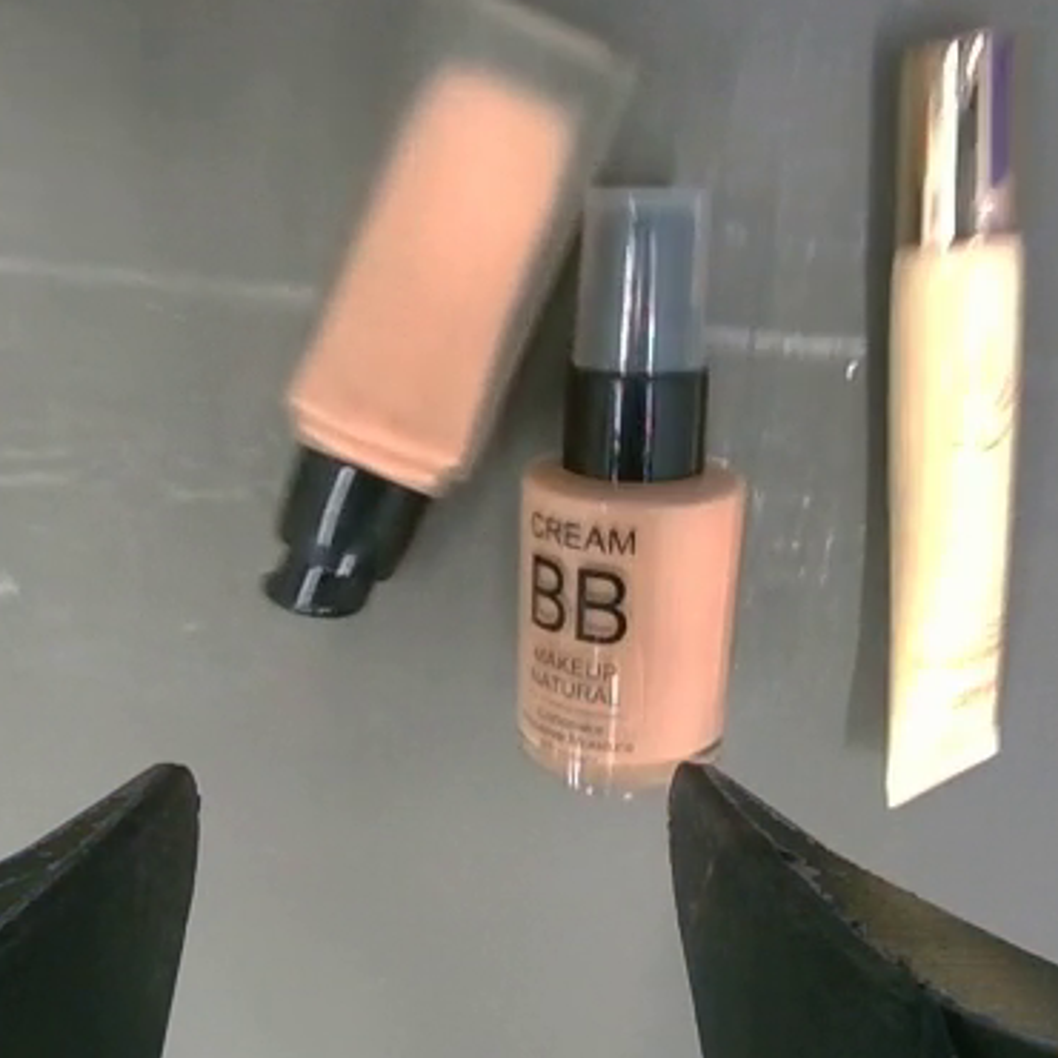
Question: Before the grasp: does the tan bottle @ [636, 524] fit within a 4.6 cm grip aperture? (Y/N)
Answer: Y

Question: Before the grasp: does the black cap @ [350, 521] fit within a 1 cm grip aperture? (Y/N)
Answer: N

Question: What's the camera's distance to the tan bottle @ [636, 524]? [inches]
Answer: Approximately 6.7 in.

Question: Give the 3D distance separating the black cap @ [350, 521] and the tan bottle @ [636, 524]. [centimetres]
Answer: About 4.8 cm apart.

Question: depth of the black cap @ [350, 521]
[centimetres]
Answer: I'd say 18.6 cm.

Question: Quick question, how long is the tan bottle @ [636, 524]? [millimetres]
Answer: around 94 mm

